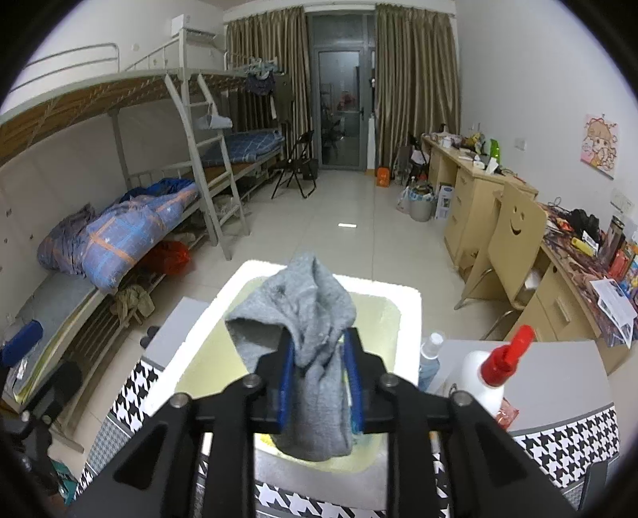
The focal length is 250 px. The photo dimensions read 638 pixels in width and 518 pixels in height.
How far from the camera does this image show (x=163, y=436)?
0.157 feet

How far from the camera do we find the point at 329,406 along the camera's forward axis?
9.5 cm

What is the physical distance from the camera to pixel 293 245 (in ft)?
6.38

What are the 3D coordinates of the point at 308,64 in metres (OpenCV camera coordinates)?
(-0.159, -2.889, 2.501)

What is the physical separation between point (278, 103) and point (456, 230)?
2614 millimetres

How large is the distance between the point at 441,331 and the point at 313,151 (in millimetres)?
3218

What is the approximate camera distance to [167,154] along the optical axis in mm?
2145

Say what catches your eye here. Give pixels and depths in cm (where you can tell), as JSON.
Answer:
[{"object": "grey sock", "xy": [307, 302], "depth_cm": 11.0}, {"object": "small clear bottle", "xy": [431, 354]}, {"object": "white foam box", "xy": [239, 295]}, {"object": "red nozzle", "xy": [495, 370], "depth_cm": 13.6}]

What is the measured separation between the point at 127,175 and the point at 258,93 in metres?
1.60

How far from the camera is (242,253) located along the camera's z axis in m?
1.89

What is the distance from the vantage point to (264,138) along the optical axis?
9.319ft

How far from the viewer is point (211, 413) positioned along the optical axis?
0.205ft

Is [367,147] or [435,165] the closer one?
[435,165]

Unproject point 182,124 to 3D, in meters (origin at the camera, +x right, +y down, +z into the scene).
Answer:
(-1.654, -1.766, 2.208)

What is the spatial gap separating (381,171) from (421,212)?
1038 mm

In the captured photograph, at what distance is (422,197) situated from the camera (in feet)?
6.80

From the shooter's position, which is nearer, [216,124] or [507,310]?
[507,310]

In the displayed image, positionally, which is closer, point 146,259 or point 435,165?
point 146,259
